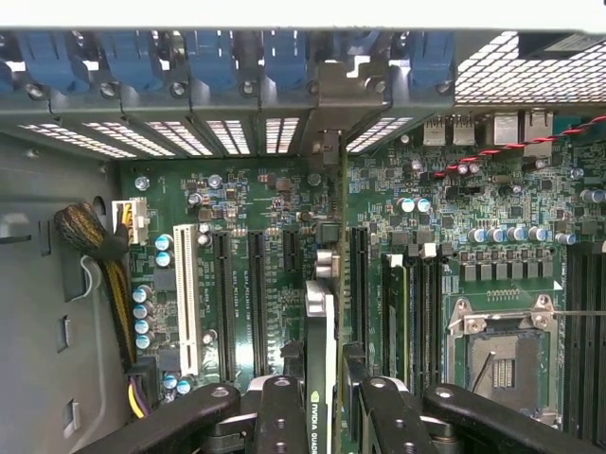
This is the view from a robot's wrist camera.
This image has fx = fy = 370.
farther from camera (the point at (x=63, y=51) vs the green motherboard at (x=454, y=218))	the green motherboard at (x=454, y=218)
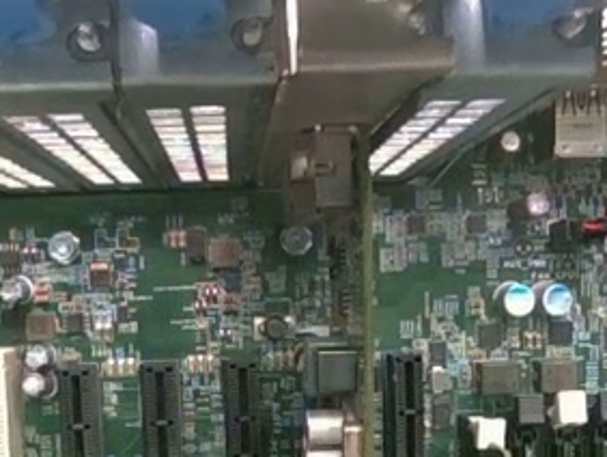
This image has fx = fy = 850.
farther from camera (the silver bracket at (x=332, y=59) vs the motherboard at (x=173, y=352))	the motherboard
